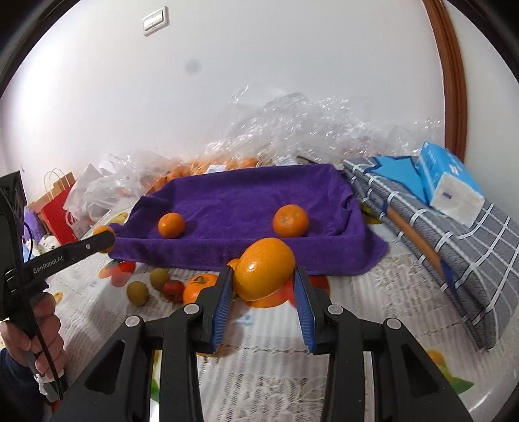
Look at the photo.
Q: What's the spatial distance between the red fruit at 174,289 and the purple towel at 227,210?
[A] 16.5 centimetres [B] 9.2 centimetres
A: A
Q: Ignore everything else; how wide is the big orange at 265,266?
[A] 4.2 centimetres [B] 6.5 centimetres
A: A
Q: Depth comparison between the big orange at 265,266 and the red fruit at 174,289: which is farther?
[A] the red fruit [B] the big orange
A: A
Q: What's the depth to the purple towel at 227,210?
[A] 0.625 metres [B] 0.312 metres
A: B
